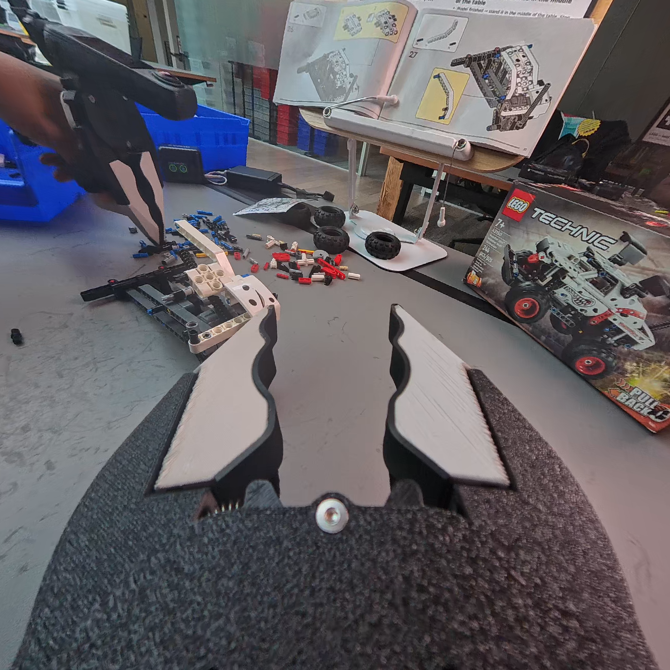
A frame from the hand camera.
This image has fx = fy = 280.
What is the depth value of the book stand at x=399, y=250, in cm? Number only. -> 43.6
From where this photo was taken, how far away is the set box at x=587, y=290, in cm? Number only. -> 28.1
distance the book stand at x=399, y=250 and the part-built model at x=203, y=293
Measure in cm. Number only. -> 32.8
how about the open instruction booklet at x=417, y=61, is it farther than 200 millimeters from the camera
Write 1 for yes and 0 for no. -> 1
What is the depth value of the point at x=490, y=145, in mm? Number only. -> 330
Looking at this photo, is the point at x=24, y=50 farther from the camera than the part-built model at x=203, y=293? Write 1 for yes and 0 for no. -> 1
